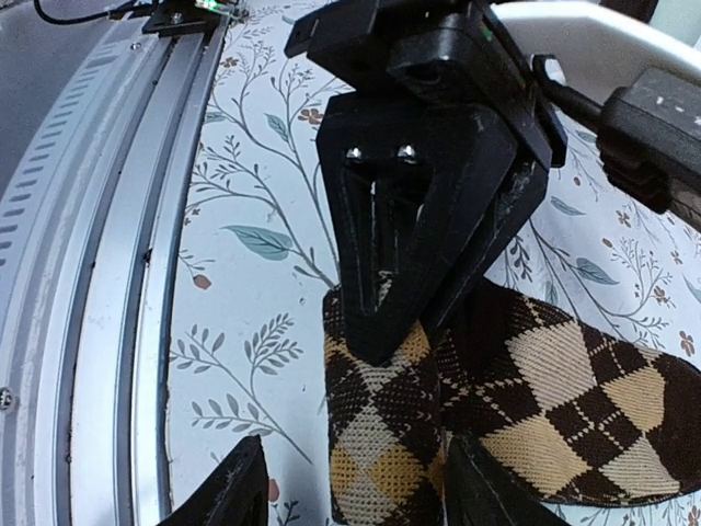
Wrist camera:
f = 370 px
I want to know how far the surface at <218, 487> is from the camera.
That's 6.5 cm.
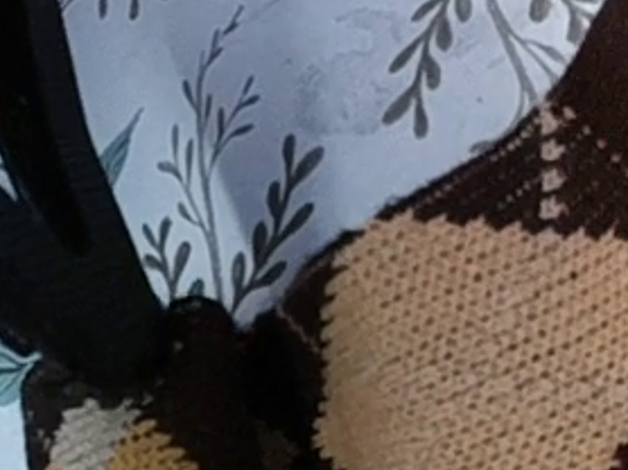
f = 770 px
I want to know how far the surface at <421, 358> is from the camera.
That's 7.4 cm.
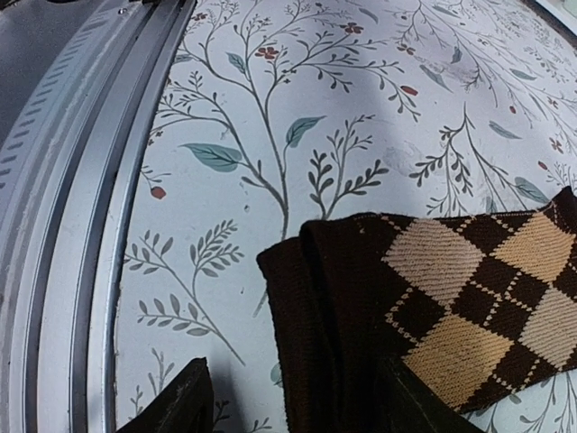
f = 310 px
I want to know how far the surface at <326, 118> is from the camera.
That's 15.6 cm.
